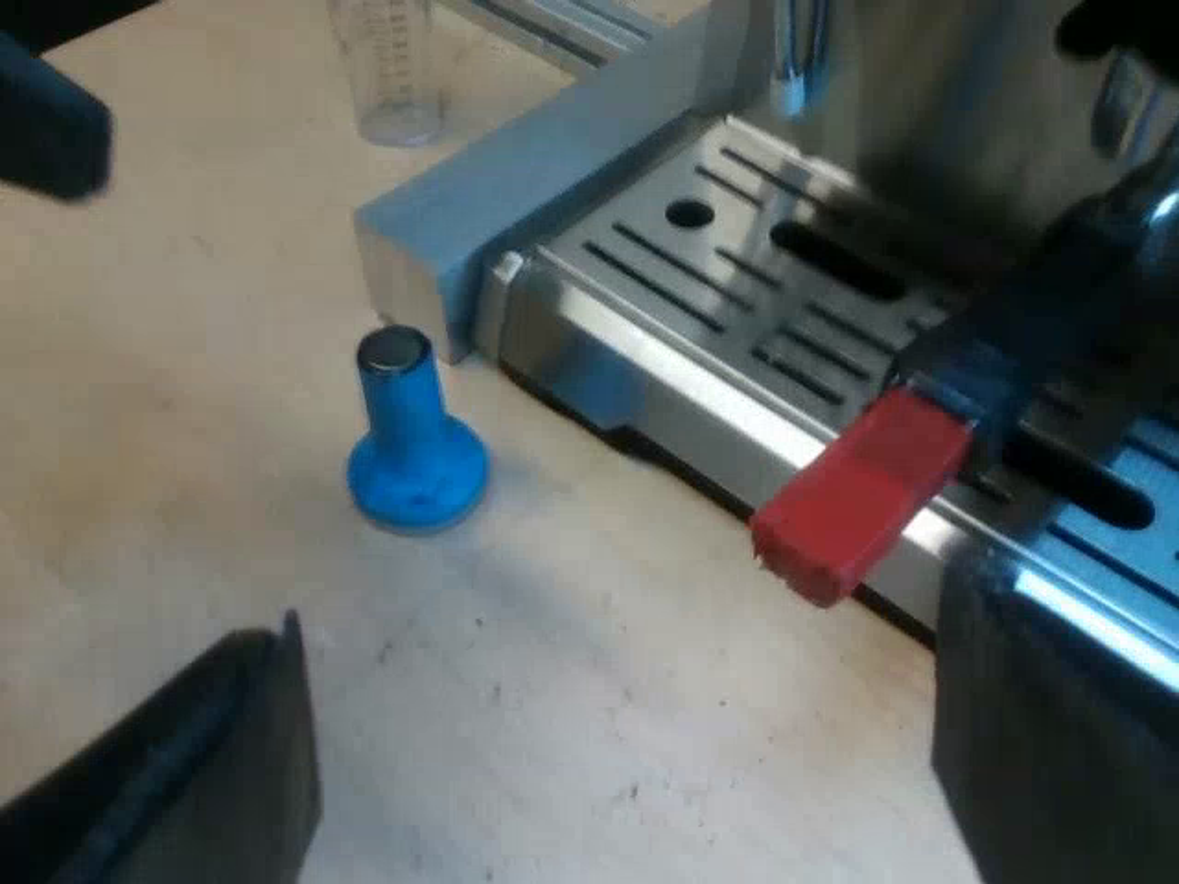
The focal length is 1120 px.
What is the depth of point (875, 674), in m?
0.389
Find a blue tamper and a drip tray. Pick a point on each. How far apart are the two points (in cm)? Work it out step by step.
Blue tamper: pixel (415, 452), depth ~ 40.5 cm
Drip tray: pixel (772, 277), depth ~ 43.8 cm
Difference in the image plane ~ 15.0 cm
Depth difference = 43.8 - 40.5 = 3.3 cm
Total distance = sqrt(difference in the image plane**2 + depth difference**2) = sqrt(15.0**2 + 3.3**2) = 15.4 cm
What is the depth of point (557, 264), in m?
0.439
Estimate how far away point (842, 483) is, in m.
0.271
